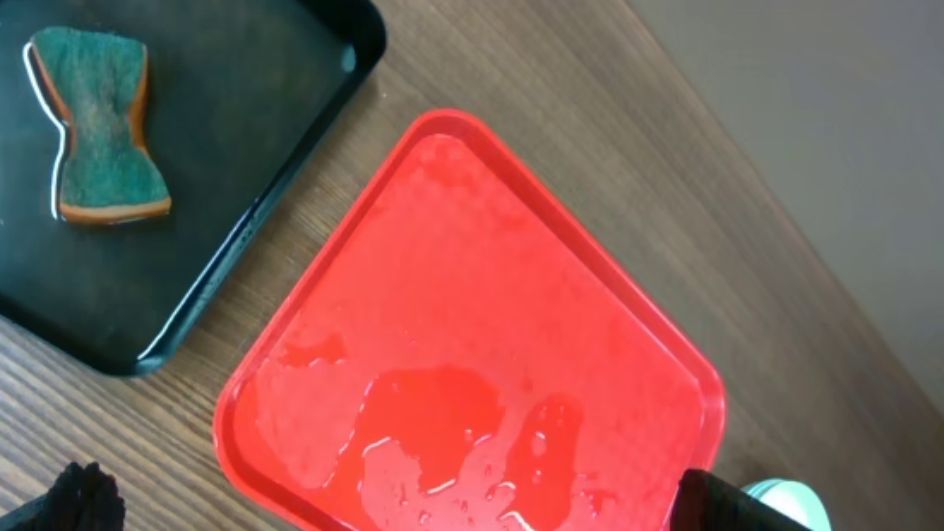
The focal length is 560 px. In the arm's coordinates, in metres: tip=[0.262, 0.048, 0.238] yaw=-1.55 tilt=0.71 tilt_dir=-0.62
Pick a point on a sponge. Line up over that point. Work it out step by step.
Sponge: pixel (93, 64)
Going straight down, the gripper lands at: (196, 397)
Error right in the picture ≈ -0.061 m
Error up in the picture ≈ 0.168 m
Picture right, in the arm's axes = (cos(yaw), sin(yaw)) = (cos(-1.55), sin(-1.55)) = (0.021, -1.000)
Picture up, in the arm's axes = (-sin(yaw), cos(yaw)) = (1.000, 0.021)
Move = error right · picture right + error up · picture up = -0.061 · (0.021, -1.000) + 0.168 · (1.000, 0.021) = (0.167, 0.065) m
New position = tip + move = (0.262, 0.048) + (0.167, 0.065) = (0.429, 0.113) m
Length of the move = √(0.167² + 0.065²) = 0.179 m
Lined up before the move (within 0.02 m)? 0.179 ≥ 0.02, so no
